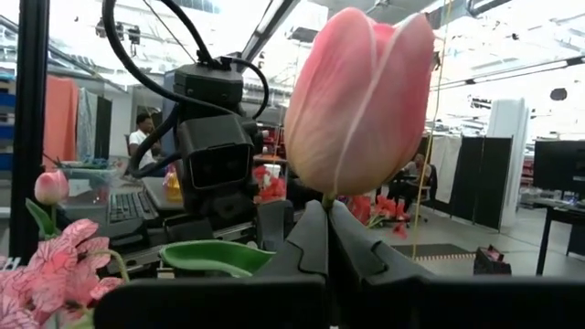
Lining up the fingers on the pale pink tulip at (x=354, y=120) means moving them 0.8 cm right and 3.5 cm up.
